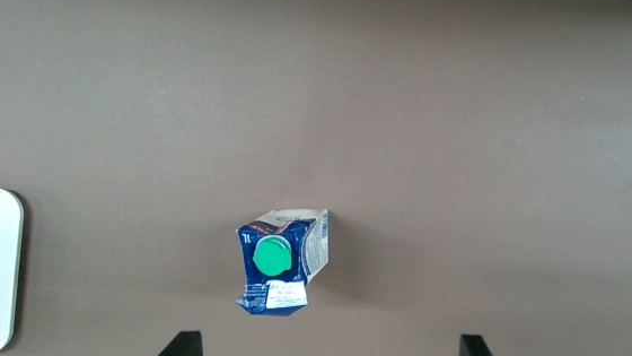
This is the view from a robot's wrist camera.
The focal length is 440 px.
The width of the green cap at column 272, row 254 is 3 cm.
